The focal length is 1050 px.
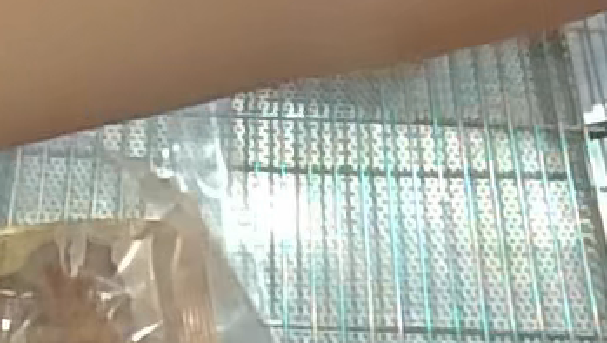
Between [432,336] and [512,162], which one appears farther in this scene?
[512,162]

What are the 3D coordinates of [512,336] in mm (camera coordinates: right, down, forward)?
(112, 89, 578)

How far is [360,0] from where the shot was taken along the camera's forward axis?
317 mm

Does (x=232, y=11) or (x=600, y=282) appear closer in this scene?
(x=232, y=11)

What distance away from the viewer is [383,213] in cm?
61.8

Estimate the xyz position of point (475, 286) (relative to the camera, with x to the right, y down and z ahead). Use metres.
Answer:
(0.095, 0.064, 0.597)

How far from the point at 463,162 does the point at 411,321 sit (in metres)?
0.109

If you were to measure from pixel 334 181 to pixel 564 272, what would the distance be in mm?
139

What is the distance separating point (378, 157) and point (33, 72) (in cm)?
32.6

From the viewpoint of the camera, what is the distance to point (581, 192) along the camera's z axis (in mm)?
641

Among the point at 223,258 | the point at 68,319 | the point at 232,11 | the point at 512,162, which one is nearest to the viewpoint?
the point at 232,11

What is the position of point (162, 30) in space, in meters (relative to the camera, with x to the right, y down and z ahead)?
(-0.044, -0.044, 0.328)

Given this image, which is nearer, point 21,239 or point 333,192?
point 21,239

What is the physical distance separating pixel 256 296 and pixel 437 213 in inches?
4.93

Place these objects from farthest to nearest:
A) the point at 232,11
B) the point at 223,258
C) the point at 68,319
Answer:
the point at 223,258, the point at 68,319, the point at 232,11

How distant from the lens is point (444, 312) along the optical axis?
0.586 m

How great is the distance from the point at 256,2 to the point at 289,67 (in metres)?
0.032

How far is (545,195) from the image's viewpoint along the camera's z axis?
2.093 feet

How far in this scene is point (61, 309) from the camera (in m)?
0.479

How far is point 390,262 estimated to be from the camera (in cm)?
60.1

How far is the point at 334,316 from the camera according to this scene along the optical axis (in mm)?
572

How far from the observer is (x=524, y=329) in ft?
1.911

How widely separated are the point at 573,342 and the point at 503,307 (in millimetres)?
40
